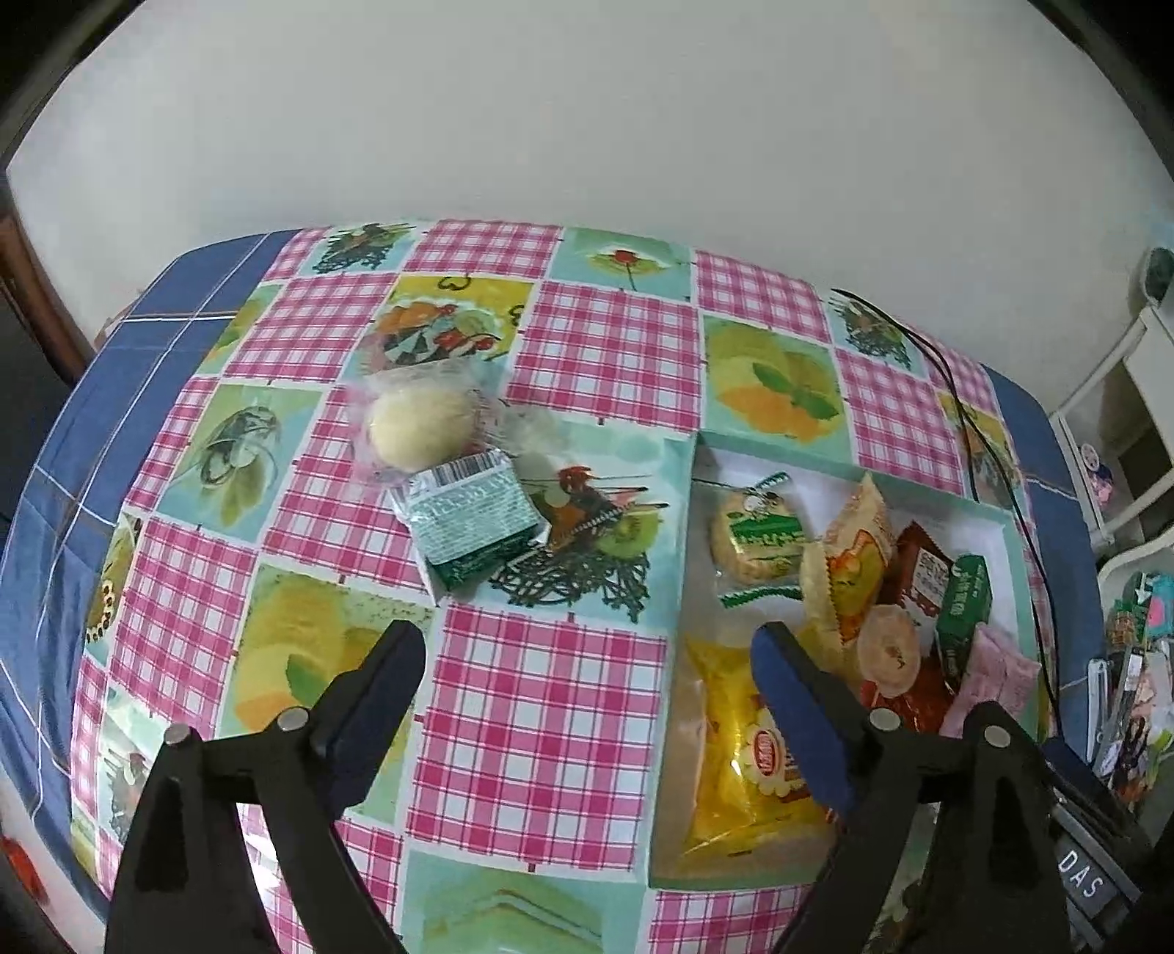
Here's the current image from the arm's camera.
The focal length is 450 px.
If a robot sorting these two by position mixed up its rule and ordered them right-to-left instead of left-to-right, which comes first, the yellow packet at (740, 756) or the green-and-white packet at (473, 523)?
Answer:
The yellow packet
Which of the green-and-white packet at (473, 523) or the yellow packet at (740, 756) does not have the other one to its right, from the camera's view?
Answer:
The yellow packet
